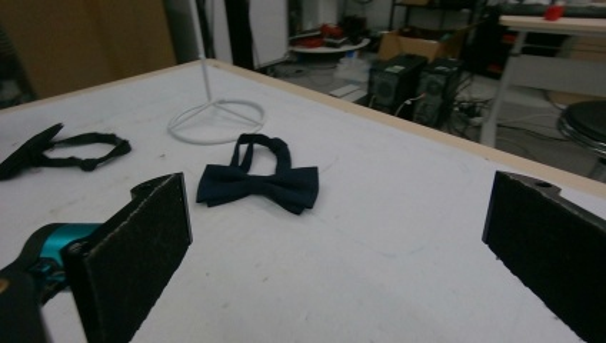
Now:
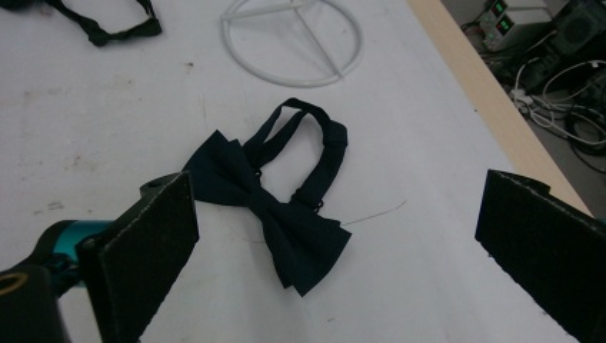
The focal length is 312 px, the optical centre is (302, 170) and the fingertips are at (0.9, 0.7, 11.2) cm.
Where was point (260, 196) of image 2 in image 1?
[256, 179]
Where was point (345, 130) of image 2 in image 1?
[281, 140]
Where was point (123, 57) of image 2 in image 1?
[112, 169]
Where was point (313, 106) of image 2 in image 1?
[256, 135]
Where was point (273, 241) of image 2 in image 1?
[278, 194]
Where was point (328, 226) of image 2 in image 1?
[305, 171]
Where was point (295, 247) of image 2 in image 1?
[294, 190]
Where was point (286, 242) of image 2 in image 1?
[287, 190]
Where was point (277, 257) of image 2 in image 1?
[286, 202]
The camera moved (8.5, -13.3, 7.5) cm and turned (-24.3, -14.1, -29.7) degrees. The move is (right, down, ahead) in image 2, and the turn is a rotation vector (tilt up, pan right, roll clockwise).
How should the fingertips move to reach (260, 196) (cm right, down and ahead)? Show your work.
In image 1: (256, 179)
Lens distortion: small
Without the rotation = (256, 179) rotated by (24.3, 14.1, 29.7) degrees = (368, 40)
Disparity in y = 40 - 196 = -156 px
Pixels from centre = 40 - 170 = -130 px
Depth = (focal length × move down - pixels from centre × move ahead) / disparity = (312 × (-13.3) - (-130) × 7.5) / (-156) = (-4149.6 - (-975)) / (-156) = -3174.6 / (-156) = 20.3 cm
Right of the camera = (x - centre x) × depth / focal length = (260 - 302) × 20.3 / 312 = -2.7 cm
Down from the camera = (y - centre y) × depth / focal length = (196 - 170) × 20.3 / 312 = 1.7 cm
Offset = (right, down, depth) - fingertips = (-2.7, 1.7, 20.3) - (0.9, 0.7, 11.2) = (-3.6, 1.0, 9.1) cm
If I closed now, would that point be between the fingertips? no
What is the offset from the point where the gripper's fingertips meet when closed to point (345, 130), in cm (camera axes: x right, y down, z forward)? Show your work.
In image 1: (281, 140)
Lens distortion: small
Without the rotation = (281, 140) rotated by (24.3, 14.1, 29.7) degrees = (418, 9)
Disparity in y = 9 - 130 = -121 px
Pixels from centre = 9 - 170 = -161 px
Depth = (focal length × move down - pixels from centre × move ahead) / disparity = (312 × (-13.3) - (-161) × 7.5) / (-121) = (-4149.6 - (-1207.5)) / (-121) = -2942.1 / (-121) = 24.3 cm
Right of the camera = (x - centre x) × depth / focal length = (345 - 302) × 24.3 / 312 = 3.3 cm
Down from the camera = (y - centre y) × depth / focal length = (130 - 170) × 24.3 / 312 = -3.1 cm
Offset = (right, down, depth) - fingertips = (3.3, -3.1, 24.3) - (0.9, 0.7, 11.2) = (2.4, -3.8, 13.1) cm
If I closed now, would that point be between the fingertips? no
